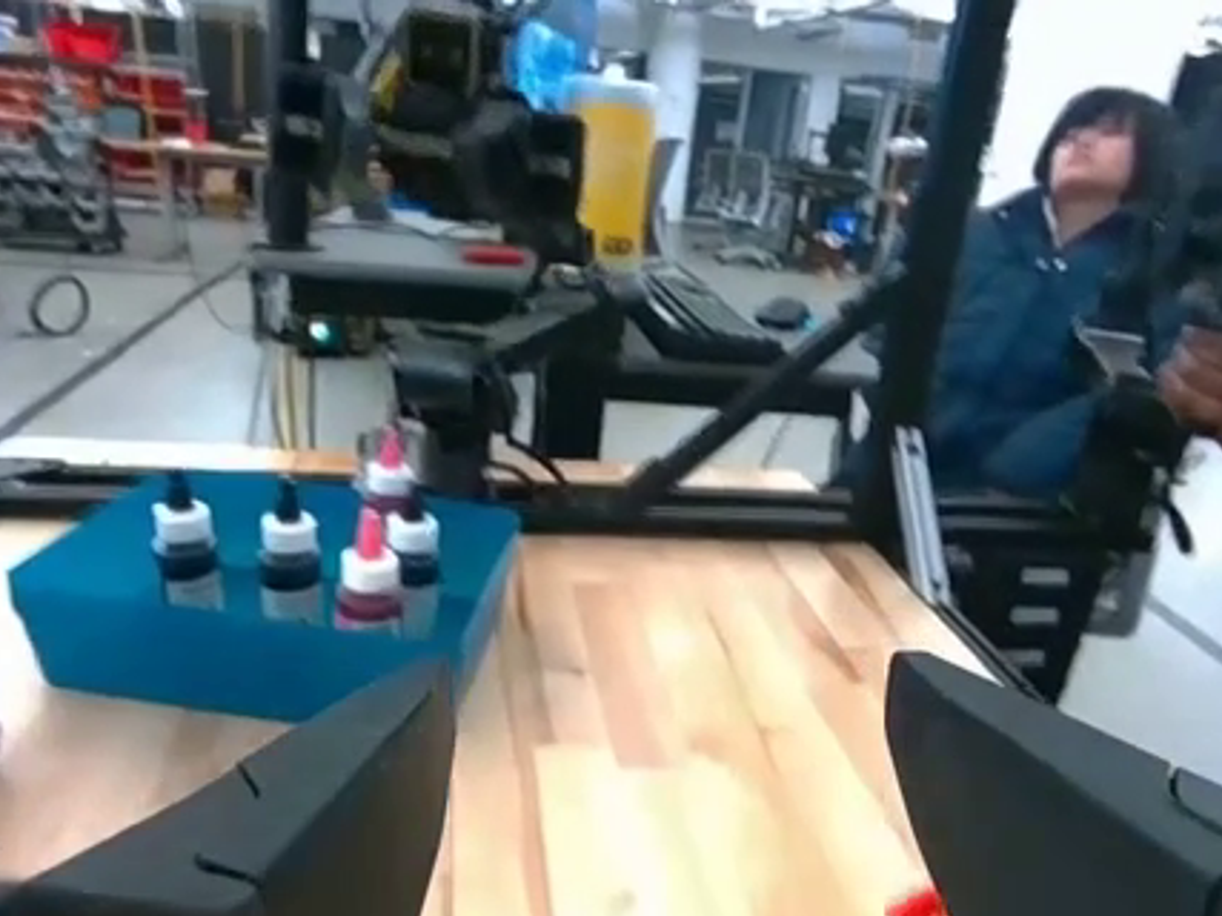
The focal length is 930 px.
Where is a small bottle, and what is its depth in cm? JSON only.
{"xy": [367, 611], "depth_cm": 47.7}
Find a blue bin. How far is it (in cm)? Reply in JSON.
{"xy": [124, 645], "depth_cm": 49.0}
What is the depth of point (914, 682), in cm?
10.1
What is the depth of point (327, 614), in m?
0.594
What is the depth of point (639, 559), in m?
0.739
